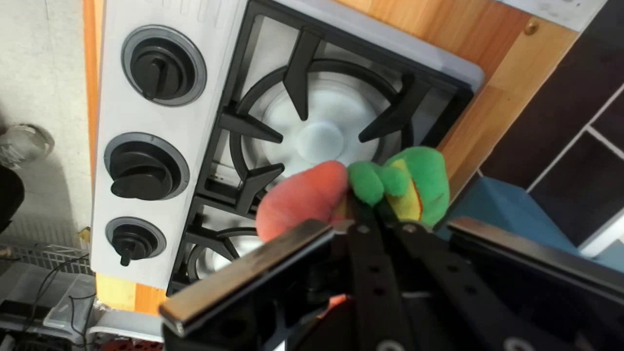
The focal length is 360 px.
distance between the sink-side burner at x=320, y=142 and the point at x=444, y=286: 144 mm.
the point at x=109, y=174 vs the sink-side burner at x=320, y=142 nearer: The sink-side burner at x=320, y=142.
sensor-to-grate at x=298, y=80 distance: 193 mm.
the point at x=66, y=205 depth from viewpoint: 1076 mm.
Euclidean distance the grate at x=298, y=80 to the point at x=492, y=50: 119 mm.
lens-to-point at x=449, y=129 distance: 225 mm.
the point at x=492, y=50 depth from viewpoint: 213 mm.
